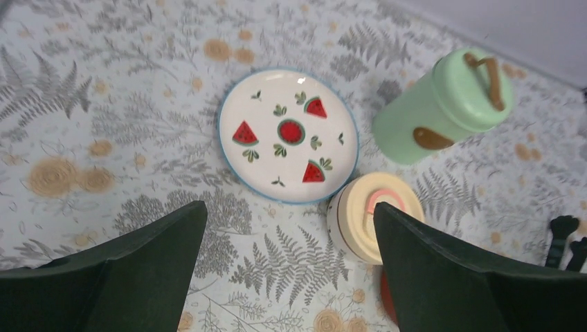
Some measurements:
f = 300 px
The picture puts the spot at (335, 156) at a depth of 43.7 centimetres.
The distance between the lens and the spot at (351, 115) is 45.4 centimetres.
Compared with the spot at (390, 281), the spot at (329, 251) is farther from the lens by 27.5 centimetres.
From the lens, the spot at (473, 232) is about 49.0 centimetres away.
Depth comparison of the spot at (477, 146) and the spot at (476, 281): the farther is the spot at (477, 146).
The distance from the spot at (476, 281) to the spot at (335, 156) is 37.4 centimetres.
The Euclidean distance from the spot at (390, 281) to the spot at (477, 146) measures 53.5 centimetres.
